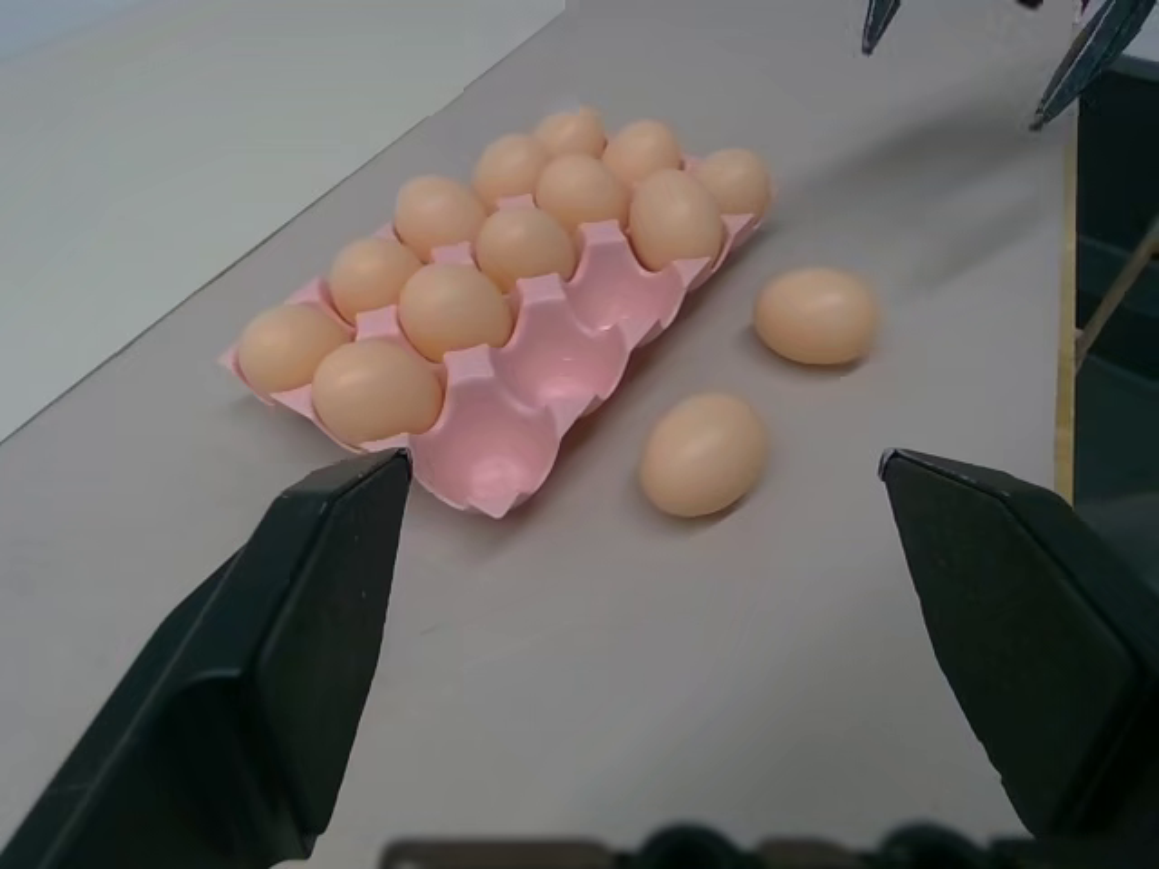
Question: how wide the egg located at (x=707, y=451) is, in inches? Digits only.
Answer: 1.8

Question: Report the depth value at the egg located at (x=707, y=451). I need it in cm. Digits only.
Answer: 21.9

